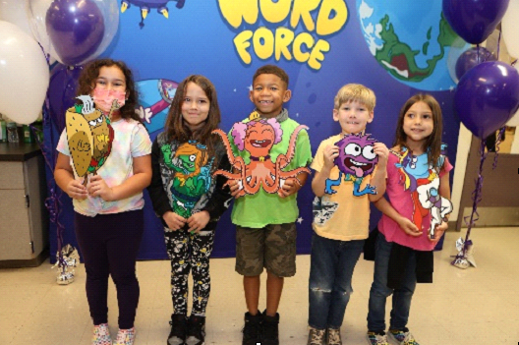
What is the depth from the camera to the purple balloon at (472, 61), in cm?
284.6
